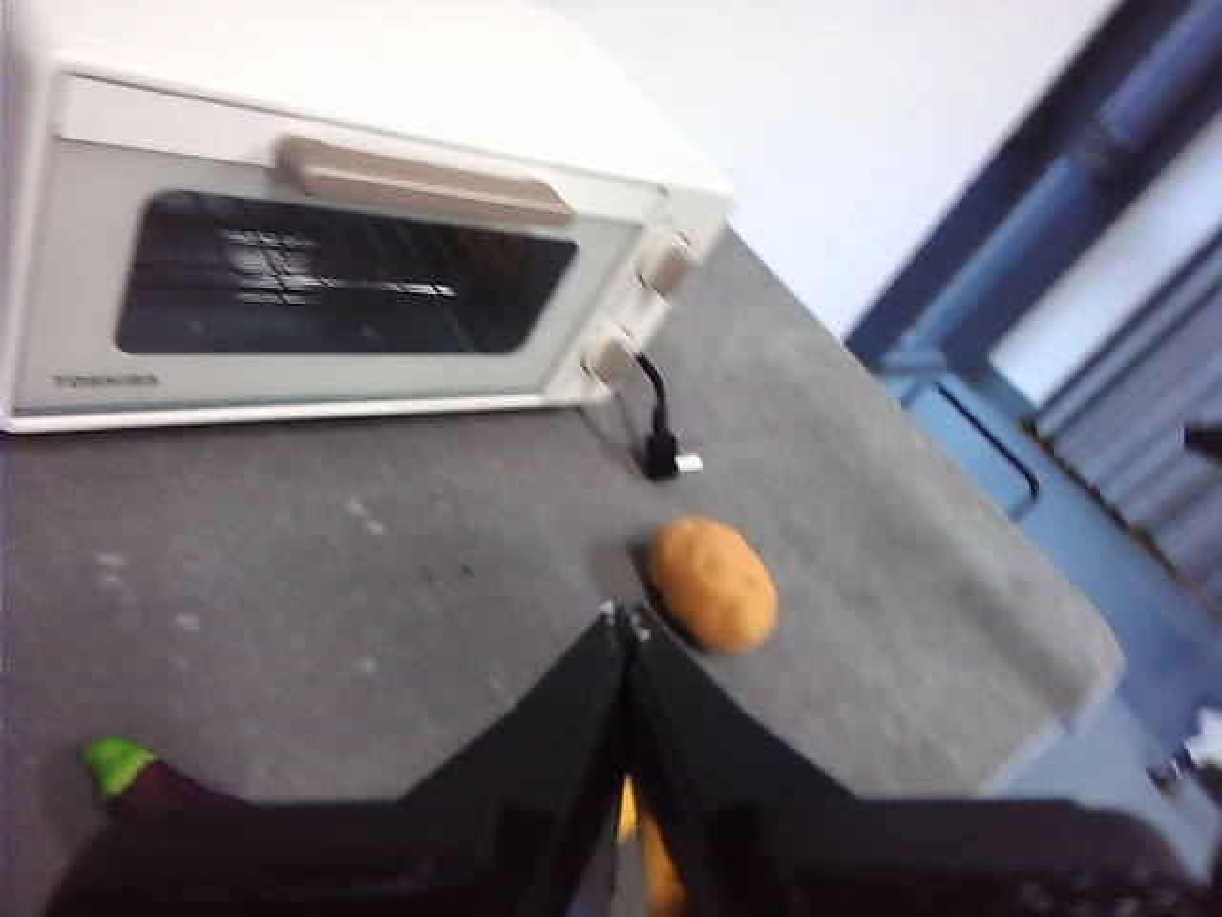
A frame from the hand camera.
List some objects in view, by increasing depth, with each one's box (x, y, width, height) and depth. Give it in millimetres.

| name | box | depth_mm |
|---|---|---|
| white toaster oven | [2, 0, 727, 432] | 350 |
| yellow orange object | [649, 516, 130, 135] | 510 |
| black power plug | [636, 353, 67, 128] | 620 |

